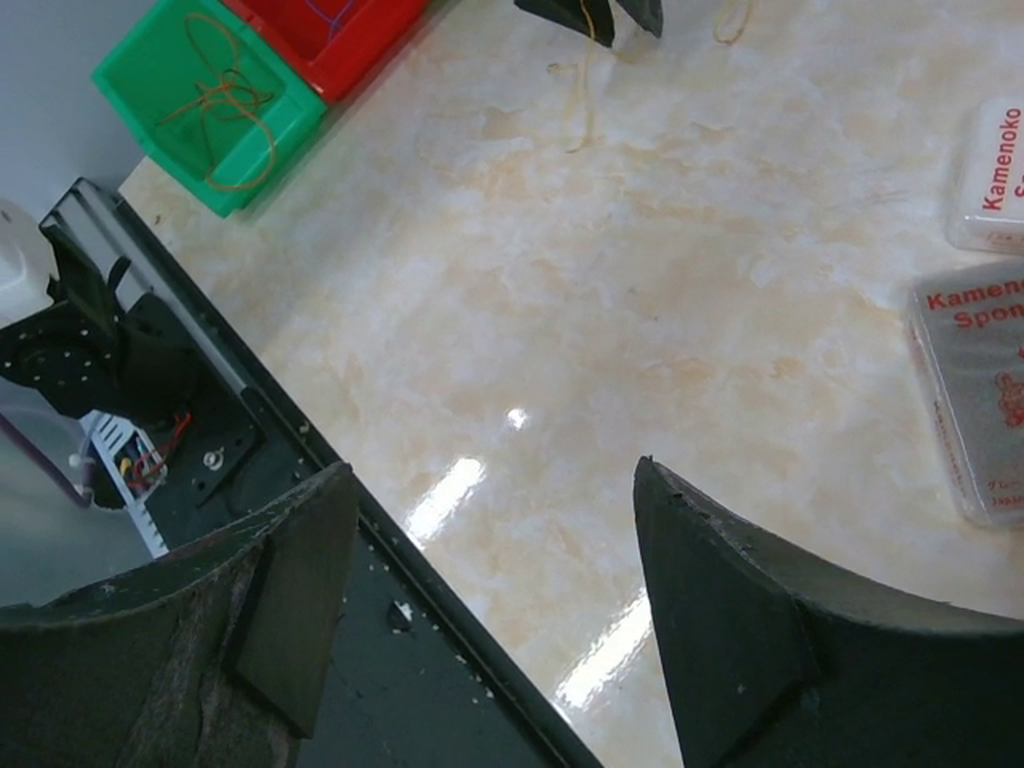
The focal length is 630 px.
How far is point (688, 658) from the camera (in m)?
0.105
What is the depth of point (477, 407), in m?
0.382
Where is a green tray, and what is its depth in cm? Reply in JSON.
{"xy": [154, 68], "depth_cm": 52.3}
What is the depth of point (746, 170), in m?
0.364
